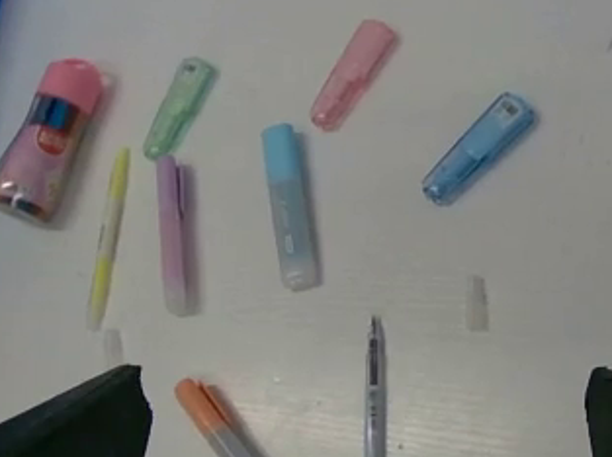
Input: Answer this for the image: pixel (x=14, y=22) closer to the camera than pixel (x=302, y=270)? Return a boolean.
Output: false
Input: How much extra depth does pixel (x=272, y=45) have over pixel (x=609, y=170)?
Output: By about 14.4 cm.
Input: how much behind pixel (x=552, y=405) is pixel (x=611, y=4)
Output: 7.0 cm more distance.
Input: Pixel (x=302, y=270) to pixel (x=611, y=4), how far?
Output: Straight line: 26.2 cm.
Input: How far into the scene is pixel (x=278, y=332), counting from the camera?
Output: 50.3 cm, roughly.
